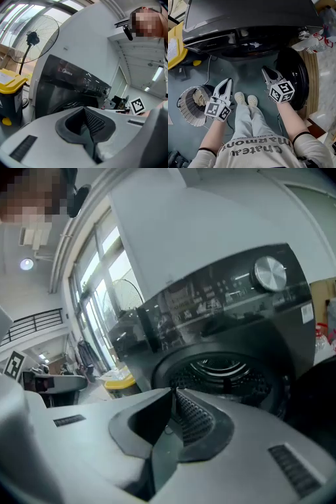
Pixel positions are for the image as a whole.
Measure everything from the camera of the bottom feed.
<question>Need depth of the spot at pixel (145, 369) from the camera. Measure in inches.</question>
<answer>Around 12.2 in</answer>
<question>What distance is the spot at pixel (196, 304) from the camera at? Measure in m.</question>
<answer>Around 0.185 m</answer>
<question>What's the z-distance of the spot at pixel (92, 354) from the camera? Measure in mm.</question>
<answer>Around 2591 mm</answer>
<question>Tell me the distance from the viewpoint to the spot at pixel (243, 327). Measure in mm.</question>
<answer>Around 155 mm</answer>
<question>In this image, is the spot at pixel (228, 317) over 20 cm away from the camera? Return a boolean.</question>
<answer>False</answer>
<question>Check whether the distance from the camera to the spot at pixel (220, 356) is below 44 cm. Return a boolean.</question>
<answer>True</answer>
